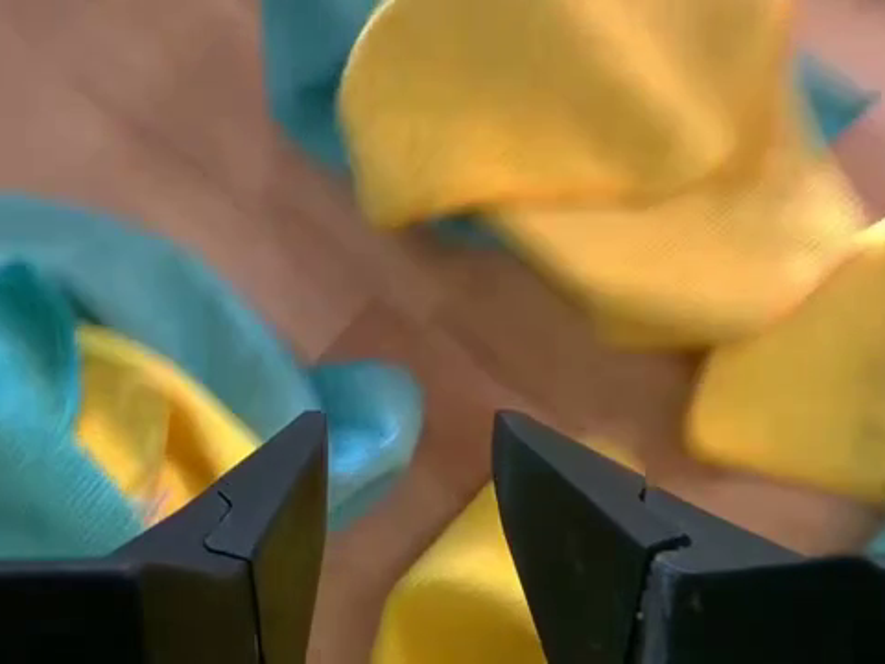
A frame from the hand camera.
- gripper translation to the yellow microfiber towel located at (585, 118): right: 0.06 m, then up: 0.05 m, then forward: 0.11 m
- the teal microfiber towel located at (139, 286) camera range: 0.23 m
